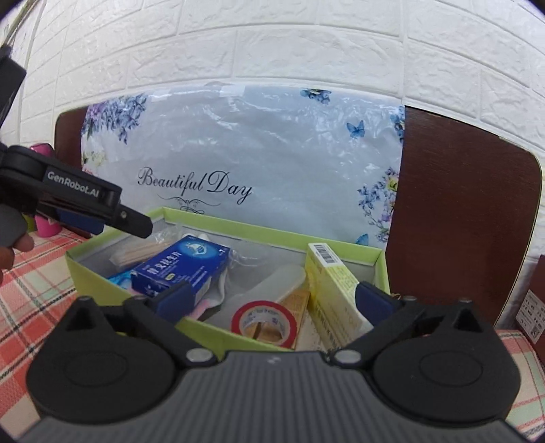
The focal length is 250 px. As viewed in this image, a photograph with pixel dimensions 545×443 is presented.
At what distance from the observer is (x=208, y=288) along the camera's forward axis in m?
0.213

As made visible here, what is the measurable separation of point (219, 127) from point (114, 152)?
0.612 feet

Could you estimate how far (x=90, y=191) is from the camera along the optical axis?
0.118 meters

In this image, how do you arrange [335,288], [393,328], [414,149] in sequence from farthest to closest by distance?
1. [414,149]
2. [335,288]
3. [393,328]

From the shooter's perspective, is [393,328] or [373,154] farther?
[373,154]

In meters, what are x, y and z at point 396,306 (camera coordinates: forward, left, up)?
(0.087, -0.049, -0.034)

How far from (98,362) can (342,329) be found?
164 mm

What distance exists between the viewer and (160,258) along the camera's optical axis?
210mm

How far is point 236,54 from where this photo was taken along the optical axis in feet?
0.868

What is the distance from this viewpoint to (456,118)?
0.214 m

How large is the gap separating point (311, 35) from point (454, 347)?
0.311m

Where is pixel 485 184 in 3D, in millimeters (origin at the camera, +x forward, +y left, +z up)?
(204, -236, 39)

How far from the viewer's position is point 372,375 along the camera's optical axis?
47 millimetres

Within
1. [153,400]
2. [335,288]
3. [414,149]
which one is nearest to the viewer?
[153,400]

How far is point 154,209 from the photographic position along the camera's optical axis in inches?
12.11

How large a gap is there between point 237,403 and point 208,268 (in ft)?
0.606

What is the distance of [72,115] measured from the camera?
1.150 feet

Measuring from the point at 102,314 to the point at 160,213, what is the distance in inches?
10.49

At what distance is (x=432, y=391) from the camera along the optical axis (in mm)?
37

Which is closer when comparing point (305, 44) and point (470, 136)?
point (470, 136)

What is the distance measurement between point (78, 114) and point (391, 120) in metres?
0.510

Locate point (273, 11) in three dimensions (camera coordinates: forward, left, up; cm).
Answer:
(23.5, -0.1, 25.8)

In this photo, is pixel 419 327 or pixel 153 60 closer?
pixel 419 327
